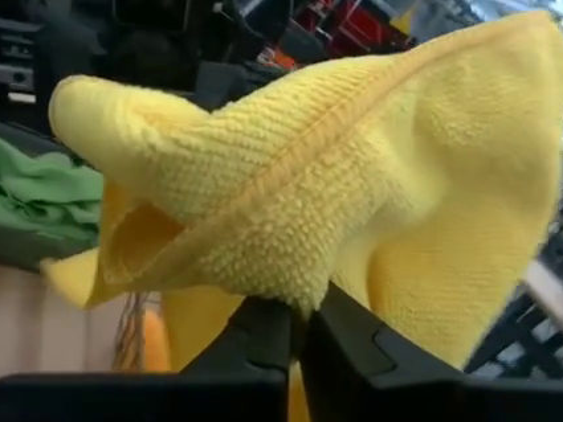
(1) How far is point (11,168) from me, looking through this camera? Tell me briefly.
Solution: Somewhere near 42.3 cm.
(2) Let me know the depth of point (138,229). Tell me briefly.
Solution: Close to 10.4 cm.
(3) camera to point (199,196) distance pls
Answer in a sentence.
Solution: Its depth is about 9.0 cm.
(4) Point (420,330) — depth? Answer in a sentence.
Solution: I'd estimate 11.9 cm.
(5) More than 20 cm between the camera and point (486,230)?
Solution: no
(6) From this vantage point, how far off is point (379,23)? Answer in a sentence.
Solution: It's roughly 418.8 cm from the lens.
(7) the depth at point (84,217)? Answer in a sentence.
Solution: It's roughly 43.5 cm from the lens.
